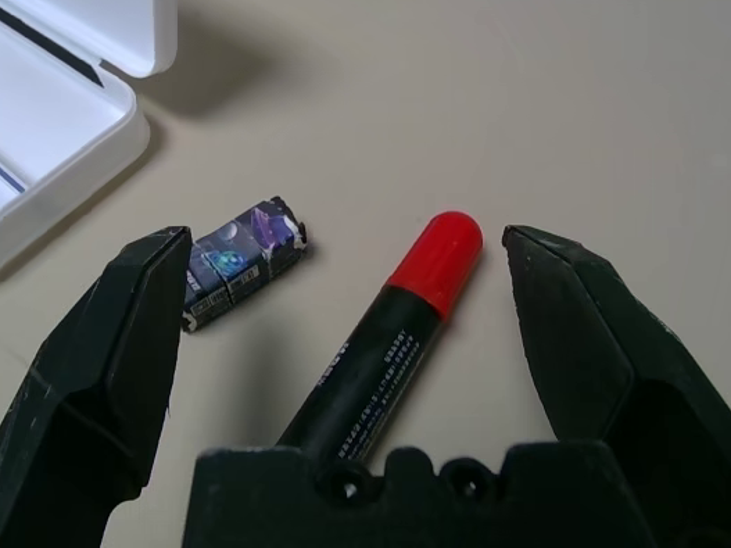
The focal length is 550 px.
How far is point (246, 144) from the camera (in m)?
0.182
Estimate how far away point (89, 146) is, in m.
0.163
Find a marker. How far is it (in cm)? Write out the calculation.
Pixel: (390, 333)
Opposite edges: (360, 320), (421, 361)
Span in the image = sqrt((421 - 360)**2 + (361 - 320)**2) = 73 px
Real span ~ 1.7 cm
Depth = focal length * real span / span in the image = 550 * 1.7 / 73 = 12.8 cm
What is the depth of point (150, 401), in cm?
9.3
